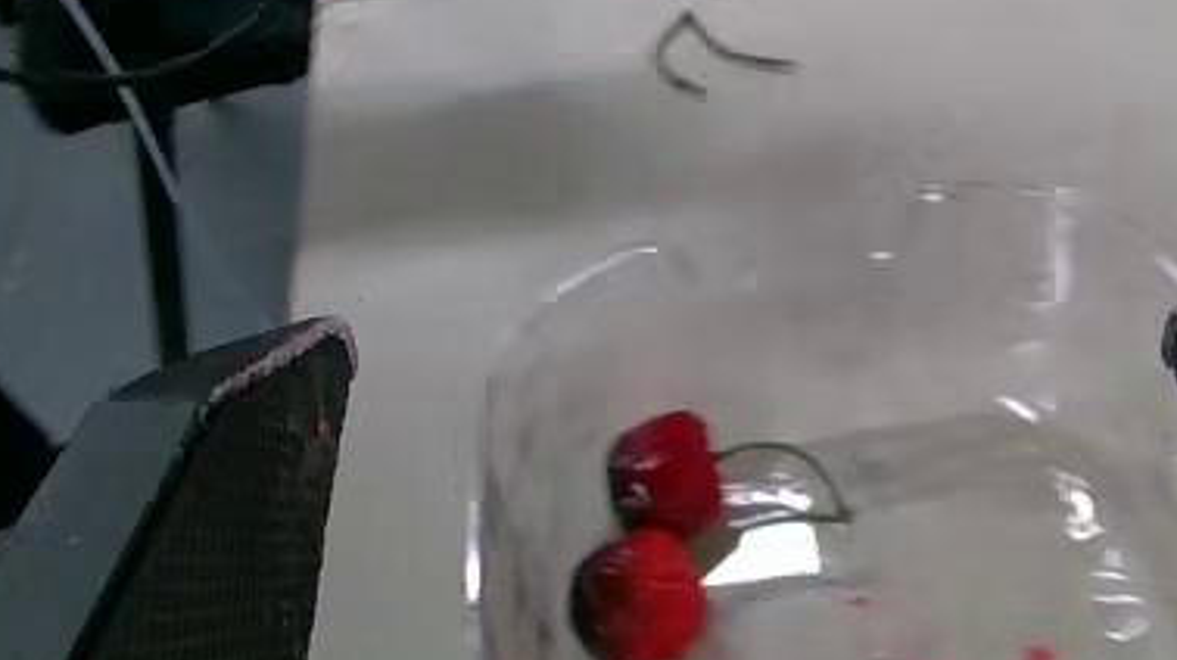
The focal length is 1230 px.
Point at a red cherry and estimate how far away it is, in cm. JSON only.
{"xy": [639, 611], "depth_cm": 28.4}
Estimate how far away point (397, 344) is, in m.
0.368
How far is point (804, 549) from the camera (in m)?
0.303
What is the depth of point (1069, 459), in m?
0.302
